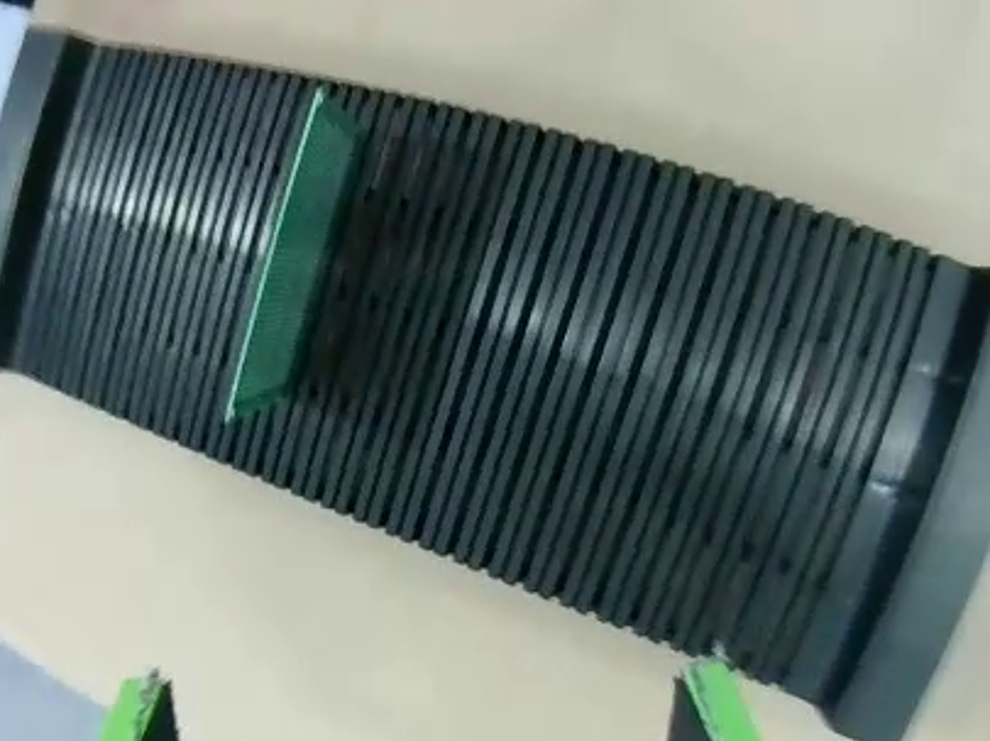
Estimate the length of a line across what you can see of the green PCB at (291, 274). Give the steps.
Physical size ~ 12.4 cm
Edge pixels: (254, 409), (339, 107)
Apparent size = sqrt((339 - 254)**2 + (409 - 107)**2) = 314 px
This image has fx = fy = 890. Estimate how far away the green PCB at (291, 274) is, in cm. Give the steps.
Distance = focal length * physical size / apparent size = 890 * 12.4 / 314 = 35.1 cm
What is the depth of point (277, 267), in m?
0.32
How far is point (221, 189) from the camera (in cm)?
38.3
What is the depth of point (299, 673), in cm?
41.2
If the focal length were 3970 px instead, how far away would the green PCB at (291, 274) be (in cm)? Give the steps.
Distance = focal length * physical size / apparent size = 3970 * 12.4 / 314 = 156.8 cm
